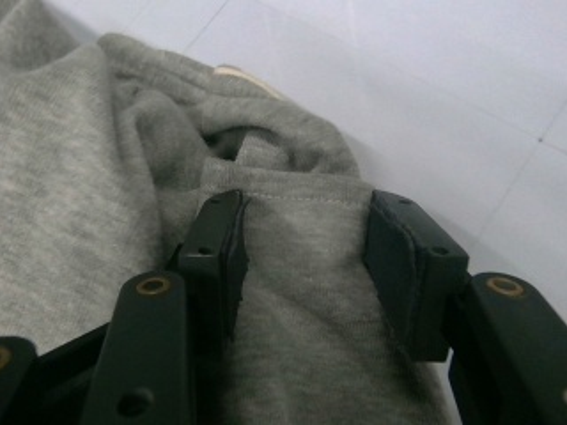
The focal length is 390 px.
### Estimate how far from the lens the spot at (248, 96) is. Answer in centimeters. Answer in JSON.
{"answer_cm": 12.1}

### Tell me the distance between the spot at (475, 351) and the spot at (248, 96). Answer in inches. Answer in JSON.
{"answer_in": 3.7}

